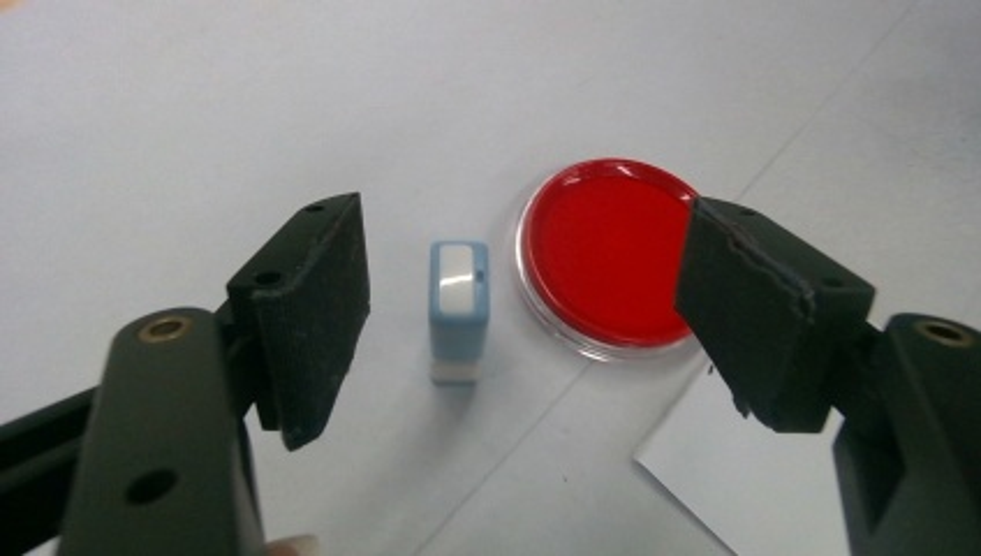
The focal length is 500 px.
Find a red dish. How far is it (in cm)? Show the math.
Location: (602, 260)
Edge pixels: (600, 360), (606, 158)
Size in pixels = sqrt((606 - 600)^2 + (360 - 158)^2) = 202 px
Actual size: about 7.8 cm
Depth = focal length * actual size / size in pixels = 500 * 7.8 / 202 = 19.3 cm
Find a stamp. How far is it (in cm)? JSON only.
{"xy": [459, 306], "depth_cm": 12.0}
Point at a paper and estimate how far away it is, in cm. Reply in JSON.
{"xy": [706, 487], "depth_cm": 15.9}
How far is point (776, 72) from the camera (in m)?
0.24
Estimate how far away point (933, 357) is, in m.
0.07
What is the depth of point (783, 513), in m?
0.16
